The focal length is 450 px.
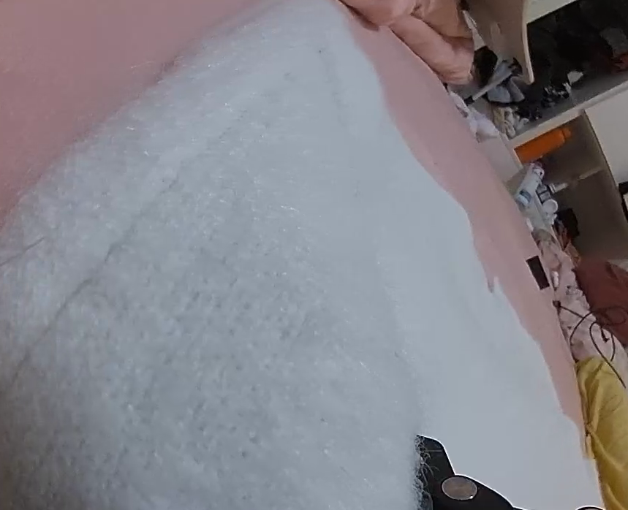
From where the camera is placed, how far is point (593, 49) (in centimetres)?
128.6

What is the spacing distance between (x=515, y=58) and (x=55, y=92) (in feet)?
4.374

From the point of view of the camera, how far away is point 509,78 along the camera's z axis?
1.345 m

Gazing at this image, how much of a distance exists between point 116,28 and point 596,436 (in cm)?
94.3

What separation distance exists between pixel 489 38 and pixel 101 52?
4.569 feet

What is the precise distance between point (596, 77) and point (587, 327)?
97.5cm

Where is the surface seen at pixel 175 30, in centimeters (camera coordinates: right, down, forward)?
(-4.5, -7.5, 13.1)

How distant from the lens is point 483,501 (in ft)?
0.217

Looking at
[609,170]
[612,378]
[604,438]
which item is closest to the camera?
[604,438]

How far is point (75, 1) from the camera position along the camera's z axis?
92 millimetres

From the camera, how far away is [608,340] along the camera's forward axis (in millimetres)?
1025

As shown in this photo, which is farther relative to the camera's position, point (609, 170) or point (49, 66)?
point (609, 170)

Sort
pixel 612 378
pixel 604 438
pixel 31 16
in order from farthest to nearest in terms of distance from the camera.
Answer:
pixel 612 378
pixel 604 438
pixel 31 16

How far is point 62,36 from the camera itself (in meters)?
0.084

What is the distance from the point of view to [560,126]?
4.535 ft

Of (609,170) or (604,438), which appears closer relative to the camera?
(604,438)

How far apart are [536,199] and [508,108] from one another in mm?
356

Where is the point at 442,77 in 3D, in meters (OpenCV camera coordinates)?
(0.337, -0.474, 1.095)

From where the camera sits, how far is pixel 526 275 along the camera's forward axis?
2.401 feet

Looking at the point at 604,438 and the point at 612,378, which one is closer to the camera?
the point at 604,438

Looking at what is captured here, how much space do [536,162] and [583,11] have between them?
599 millimetres

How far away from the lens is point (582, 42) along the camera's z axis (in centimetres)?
128.6

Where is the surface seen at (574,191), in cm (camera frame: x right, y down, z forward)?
(107.9, -28.4, 163.4)
